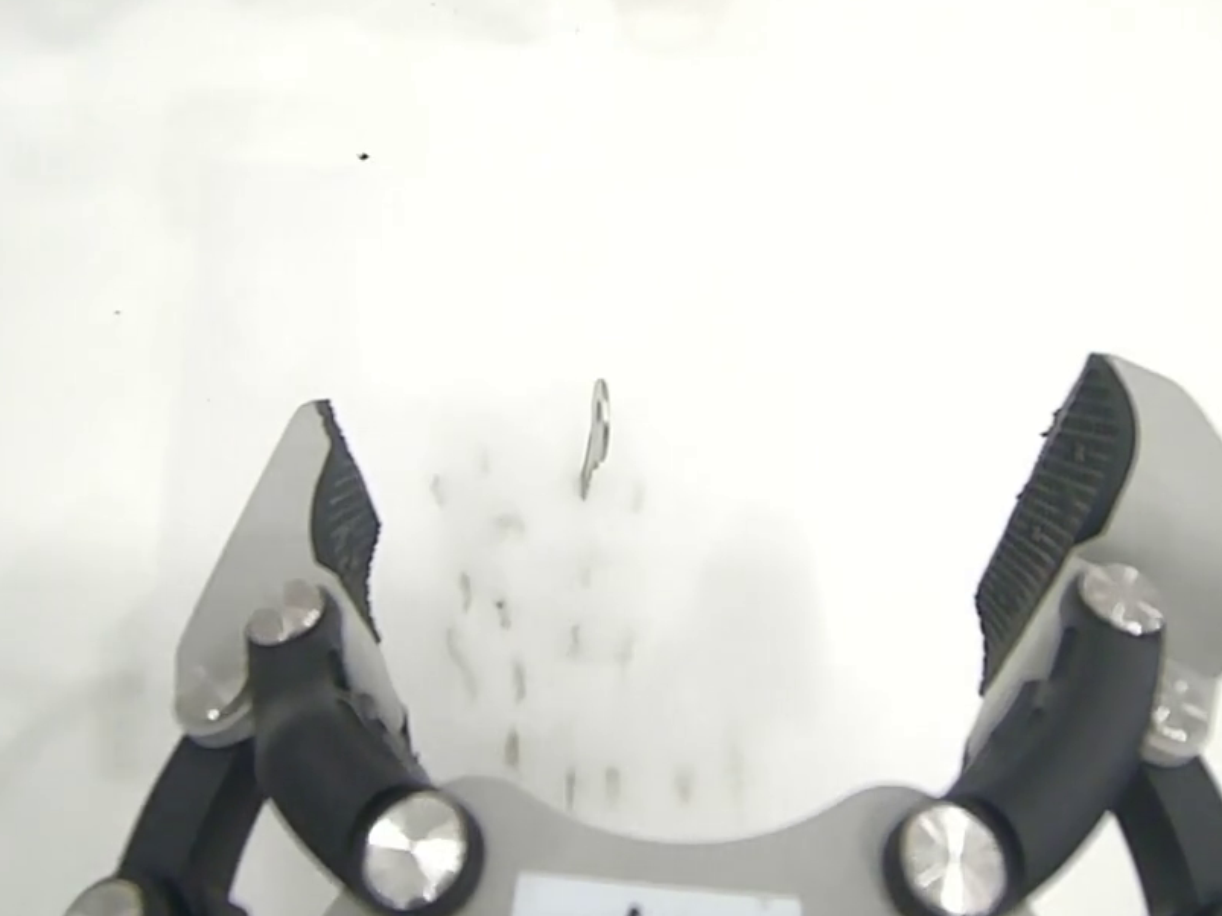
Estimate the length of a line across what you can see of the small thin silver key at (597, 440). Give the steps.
Physical size ≈ 2.9 cm
Edges: (590, 490), (606, 381)
Apparent size = sqrt((606 - 590)^2 + (490 - 381)^2) = 110 px
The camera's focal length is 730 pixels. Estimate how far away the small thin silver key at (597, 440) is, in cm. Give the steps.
Depth = focal length * physical size / apparent size = 730 * 2.9 / 110 = 19.2 cm
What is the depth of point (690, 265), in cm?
21.6
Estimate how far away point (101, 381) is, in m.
0.164
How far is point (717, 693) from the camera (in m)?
0.180
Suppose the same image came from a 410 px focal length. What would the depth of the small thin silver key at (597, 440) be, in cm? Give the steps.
Depth = focal length * physical size / apparent size = 410 * 2.9 / 110 = 10.8 cm
